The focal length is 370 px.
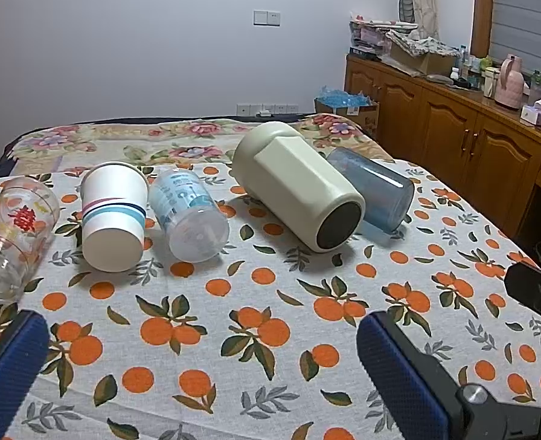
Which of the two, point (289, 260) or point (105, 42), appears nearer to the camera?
point (289, 260)

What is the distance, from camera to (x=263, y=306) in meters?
0.289

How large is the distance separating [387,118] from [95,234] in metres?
2.047

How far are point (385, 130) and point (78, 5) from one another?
1.922 m

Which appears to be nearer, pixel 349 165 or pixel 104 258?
pixel 104 258

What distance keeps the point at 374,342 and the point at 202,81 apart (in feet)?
7.431

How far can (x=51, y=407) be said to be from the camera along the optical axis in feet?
0.585

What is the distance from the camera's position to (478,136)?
1436mm

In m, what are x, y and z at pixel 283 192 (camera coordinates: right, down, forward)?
(0.012, -0.026, 0.348)

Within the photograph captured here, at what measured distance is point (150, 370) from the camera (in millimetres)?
222

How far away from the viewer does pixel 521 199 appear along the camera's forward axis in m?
1.254

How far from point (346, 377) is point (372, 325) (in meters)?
0.153

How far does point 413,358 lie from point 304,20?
7.951ft

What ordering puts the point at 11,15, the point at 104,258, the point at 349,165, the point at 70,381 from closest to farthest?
the point at 70,381, the point at 104,258, the point at 349,165, the point at 11,15

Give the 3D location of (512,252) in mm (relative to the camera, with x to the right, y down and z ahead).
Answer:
(311, 43, 398)

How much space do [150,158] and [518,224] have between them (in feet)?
4.755

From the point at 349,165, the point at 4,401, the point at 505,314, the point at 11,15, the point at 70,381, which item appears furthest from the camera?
the point at 11,15

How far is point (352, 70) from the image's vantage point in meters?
2.313

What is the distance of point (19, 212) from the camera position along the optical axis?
10.08 inches

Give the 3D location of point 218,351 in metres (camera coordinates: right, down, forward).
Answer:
(-0.034, 0.092, 0.245)

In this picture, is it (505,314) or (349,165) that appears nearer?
(505,314)

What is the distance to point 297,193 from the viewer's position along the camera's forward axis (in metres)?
0.337

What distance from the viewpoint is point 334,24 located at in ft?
7.201
